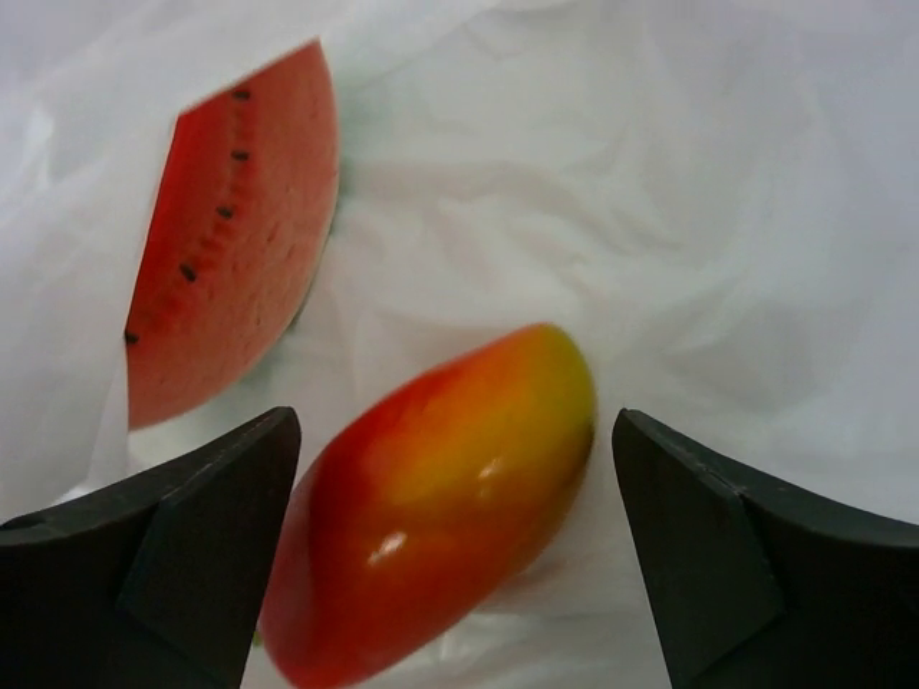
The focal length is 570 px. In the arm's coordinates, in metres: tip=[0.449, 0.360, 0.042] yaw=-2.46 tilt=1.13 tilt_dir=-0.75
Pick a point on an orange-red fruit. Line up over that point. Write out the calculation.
Orange-red fruit: pixel (431, 504)
Spot straight below the gripper: (454, 421)
Gap right in the image ≈ 0.001 m
Gap up in the image ≈ -0.020 m
Image right, in the arm's axes = (cos(yaw), sin(yaw)) = (cos(-2.46), sin(-2.46)) = (-0.777, -0.630)
Image up, in the arm's axes = (-sin(yaw), cos(yaw)) = (0.630, -0.777)
Move = gap right × image right + gap up × image up = 0.001 × (-0.777, -0.630) + (-0.020) × (0.630, -0.777) = (-0.013, 0.015) m
Target = tip + move = (0.449, 0.360) + (-0.013, 0.015) = (0.436, 0.375) m
Distance to move = √((-0.013)² + 0.015²) = 0.01985 m
Lined up before moving (within 0.02 m)? 0.01985 < 0.02, so yes
